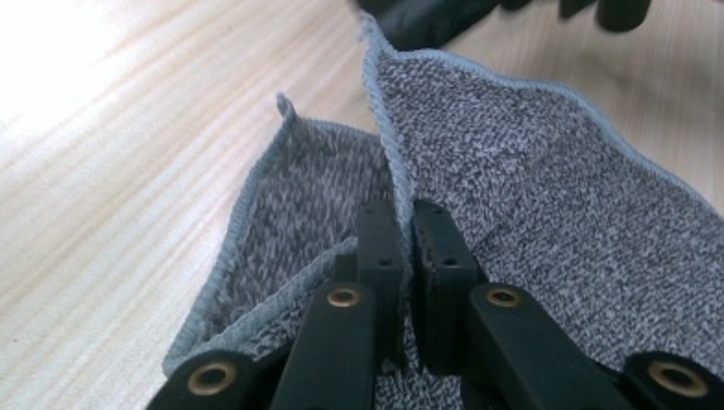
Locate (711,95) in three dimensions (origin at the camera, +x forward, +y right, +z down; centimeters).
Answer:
(23.4, 20.5, -6.5)

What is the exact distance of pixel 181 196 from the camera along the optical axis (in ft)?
0.468

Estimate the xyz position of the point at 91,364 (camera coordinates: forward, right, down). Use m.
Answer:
(0.113, -0.077, 0.046)

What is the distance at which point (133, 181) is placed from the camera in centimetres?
14.2

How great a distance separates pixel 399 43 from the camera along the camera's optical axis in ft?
0.450

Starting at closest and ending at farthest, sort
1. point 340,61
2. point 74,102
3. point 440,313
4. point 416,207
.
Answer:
point 440,313 → point 416,207 → point 74,102 → point 340,61

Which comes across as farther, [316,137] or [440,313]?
[316,137]

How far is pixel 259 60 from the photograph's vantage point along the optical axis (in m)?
0.180

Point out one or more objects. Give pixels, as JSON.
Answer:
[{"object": "towel", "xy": [562, 200]}]

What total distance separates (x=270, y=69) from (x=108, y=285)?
0.109 meters

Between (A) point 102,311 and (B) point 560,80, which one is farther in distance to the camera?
(B) point 560,80

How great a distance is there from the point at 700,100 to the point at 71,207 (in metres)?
0.314

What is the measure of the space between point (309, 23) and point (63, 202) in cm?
13.2

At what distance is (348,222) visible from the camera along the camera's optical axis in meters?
0.125

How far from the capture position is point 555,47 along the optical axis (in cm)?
22.8

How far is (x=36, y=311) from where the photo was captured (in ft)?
0.383

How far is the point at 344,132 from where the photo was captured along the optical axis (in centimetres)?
16.6

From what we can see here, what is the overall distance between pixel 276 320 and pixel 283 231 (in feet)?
0.107
